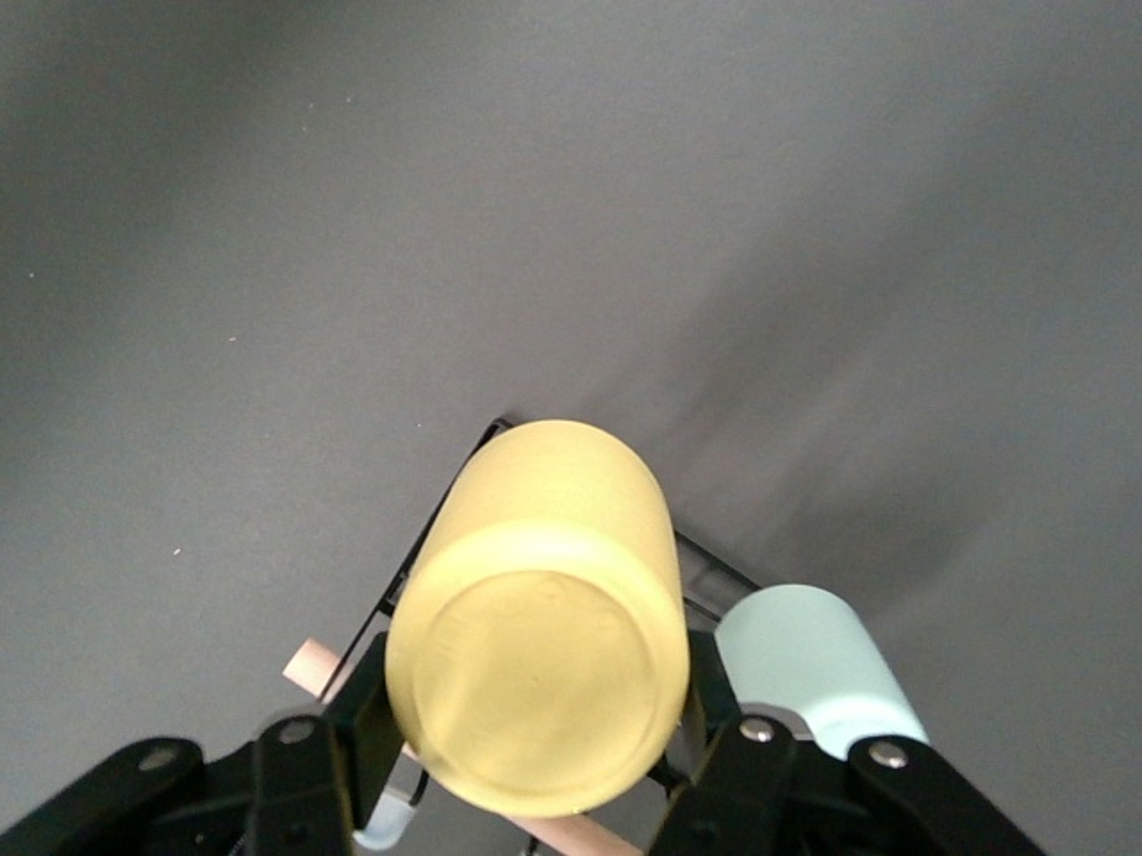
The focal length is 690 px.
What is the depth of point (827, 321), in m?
0.367
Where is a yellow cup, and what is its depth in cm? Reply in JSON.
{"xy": [534, 607], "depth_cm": 13.0}
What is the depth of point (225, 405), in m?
0.378
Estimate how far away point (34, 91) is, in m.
0.350
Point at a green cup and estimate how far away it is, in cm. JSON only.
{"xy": [823, 667], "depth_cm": 25.9}
